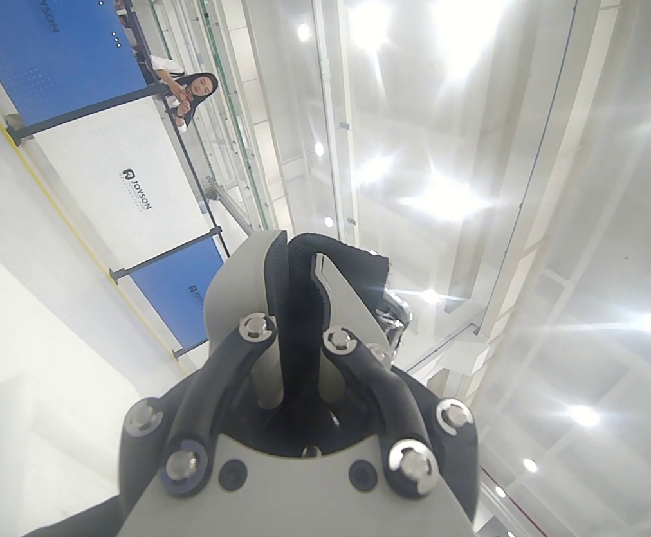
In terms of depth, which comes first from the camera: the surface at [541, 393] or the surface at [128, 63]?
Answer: The surface at [128, 63]
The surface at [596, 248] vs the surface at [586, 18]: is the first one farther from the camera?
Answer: Yes
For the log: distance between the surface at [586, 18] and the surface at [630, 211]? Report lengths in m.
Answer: 2.0 metres
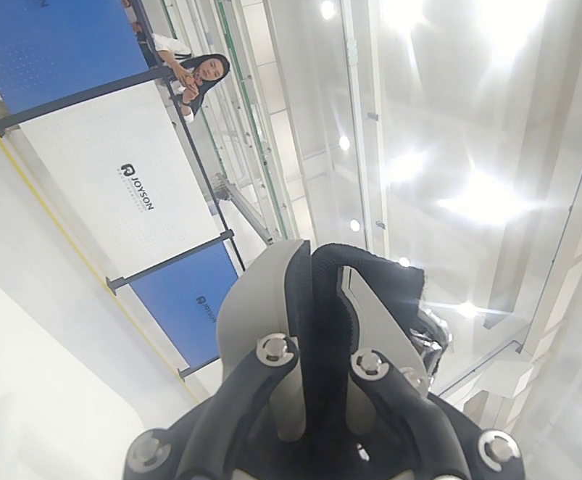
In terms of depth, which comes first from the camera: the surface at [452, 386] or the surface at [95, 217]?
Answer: The surface at [95, 217]
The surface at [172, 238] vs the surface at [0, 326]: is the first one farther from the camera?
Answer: Yes
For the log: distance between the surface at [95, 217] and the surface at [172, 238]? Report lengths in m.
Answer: 0.6 metres
